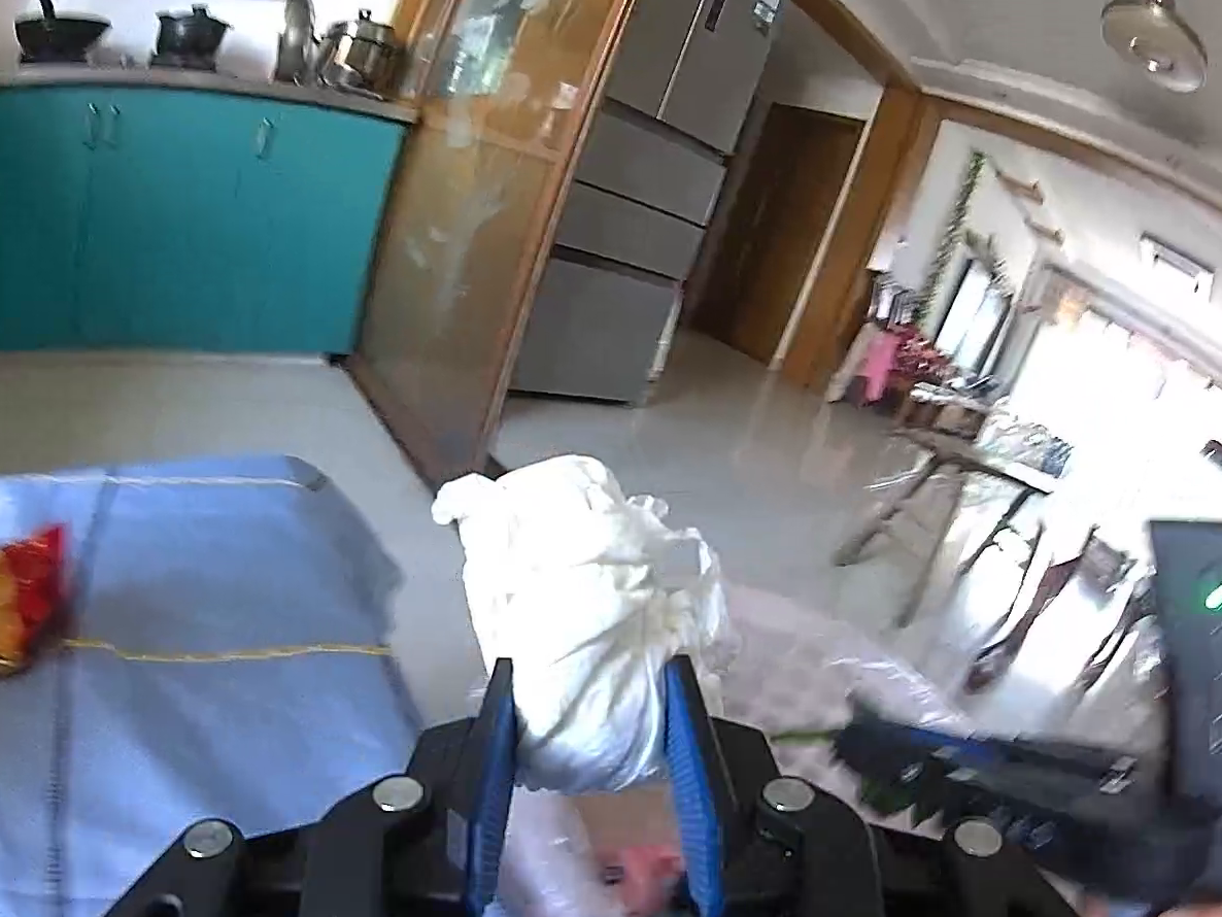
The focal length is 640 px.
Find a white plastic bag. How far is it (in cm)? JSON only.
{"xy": [582, 587], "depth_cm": 10.7}
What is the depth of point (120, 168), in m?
1.033
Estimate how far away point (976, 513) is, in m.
2.422
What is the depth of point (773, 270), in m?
4.341
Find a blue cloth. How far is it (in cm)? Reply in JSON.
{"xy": [101, 779], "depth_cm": 16.8}
